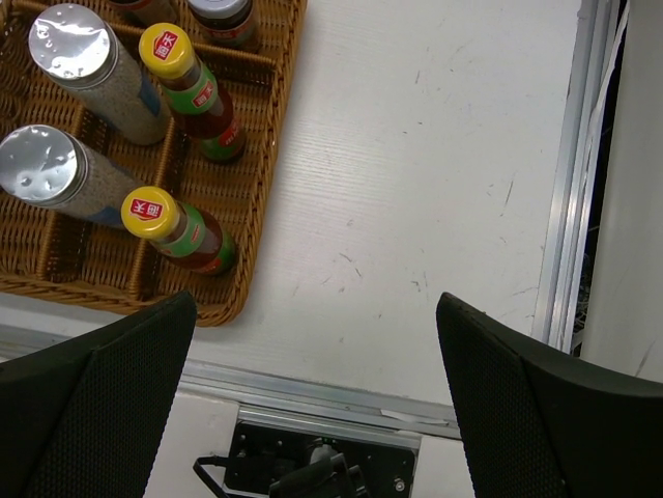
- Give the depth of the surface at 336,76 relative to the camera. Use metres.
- Looks like 0.470 m.
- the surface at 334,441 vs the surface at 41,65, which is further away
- I'd go with the surface at 334,441.
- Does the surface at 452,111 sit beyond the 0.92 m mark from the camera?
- No.
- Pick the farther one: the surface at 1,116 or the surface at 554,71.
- That's the surface at 554,71.
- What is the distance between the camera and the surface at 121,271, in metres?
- I'd say 0.434 m.
